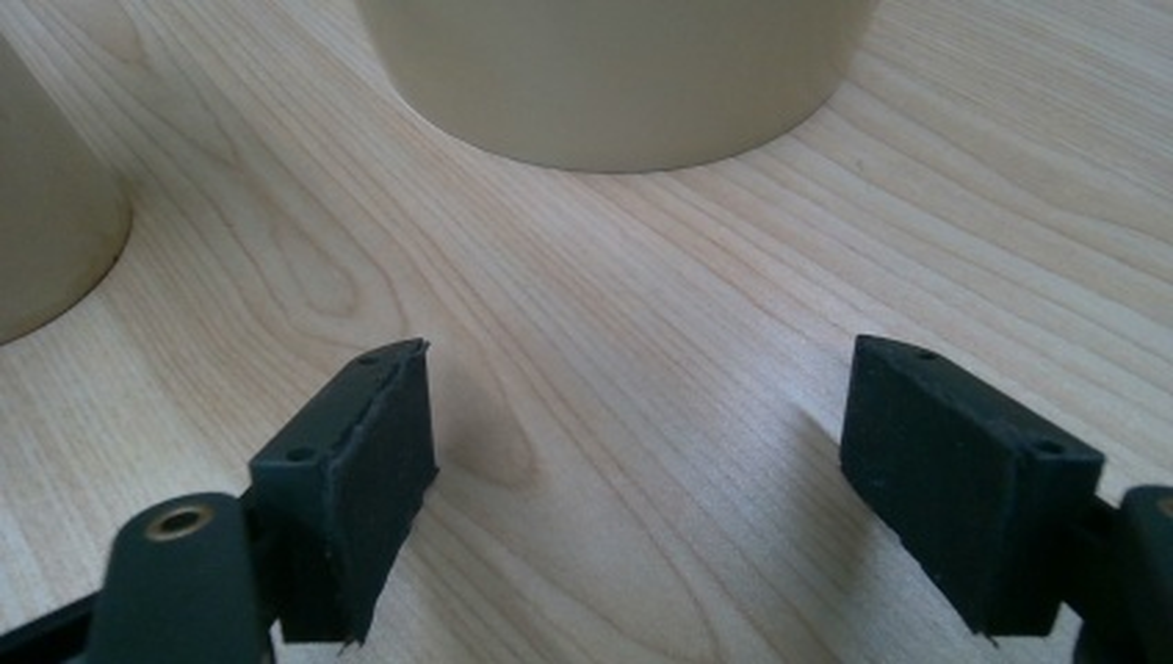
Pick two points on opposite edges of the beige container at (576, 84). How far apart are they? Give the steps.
Physical size ≈ 10.6 cm
Edge pixels: (394, 85), (836, 85)
Size in pixels = 836 − 394 = 442 px
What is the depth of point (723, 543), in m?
0.097
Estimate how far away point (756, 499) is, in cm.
10.1
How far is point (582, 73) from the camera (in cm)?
11.6
